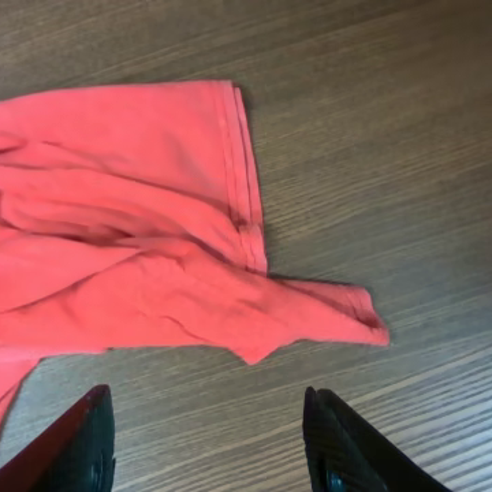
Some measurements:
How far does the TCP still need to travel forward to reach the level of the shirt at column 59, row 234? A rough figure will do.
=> The shirt at column 59, row 234: 0.22 meters.
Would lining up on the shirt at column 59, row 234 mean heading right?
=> no
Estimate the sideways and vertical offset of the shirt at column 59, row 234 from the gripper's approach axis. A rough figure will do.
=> Shift 0.12 meters to the left and 0.06 meters down.
